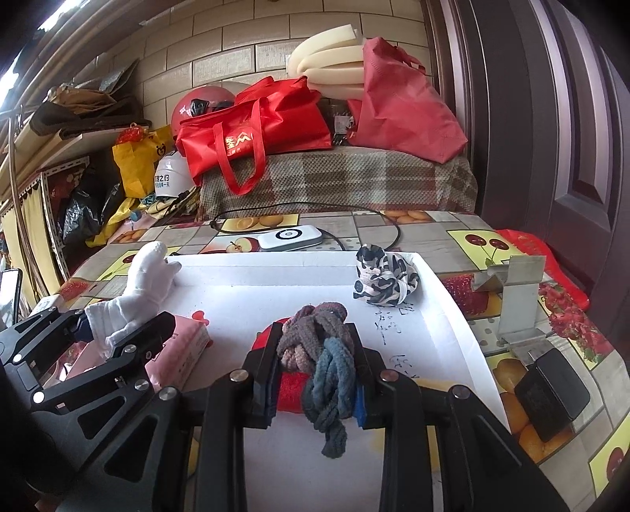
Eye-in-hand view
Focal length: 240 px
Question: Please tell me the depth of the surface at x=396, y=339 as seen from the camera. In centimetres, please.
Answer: 18.9

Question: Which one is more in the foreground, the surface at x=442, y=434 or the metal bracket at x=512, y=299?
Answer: surface at x=442, y=434

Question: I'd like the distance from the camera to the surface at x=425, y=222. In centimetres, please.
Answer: 40.2

